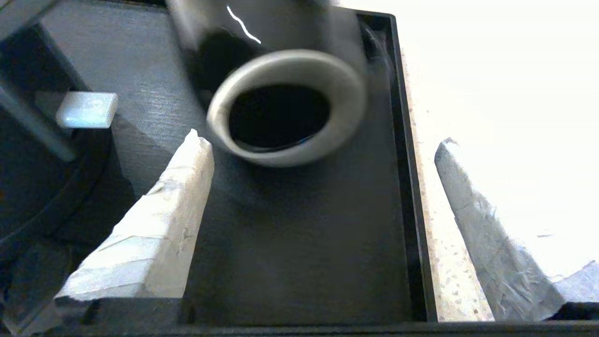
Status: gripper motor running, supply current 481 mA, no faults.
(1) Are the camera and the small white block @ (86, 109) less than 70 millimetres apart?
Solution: no
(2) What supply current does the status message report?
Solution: The reported supply current is 481 mA.
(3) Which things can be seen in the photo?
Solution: Wrapped gripper fingers, a dark object with a pale ring, a small white block, a black surface, a speckled surface
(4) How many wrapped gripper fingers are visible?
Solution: Two fingers
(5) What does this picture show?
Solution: Two gripper fingers wrapped in pale material reach over a black surface beside a speckled one, with a blurry dark object with a pale ring between them.
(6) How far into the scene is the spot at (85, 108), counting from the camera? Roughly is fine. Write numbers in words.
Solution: one hundred thirty-one millimetres
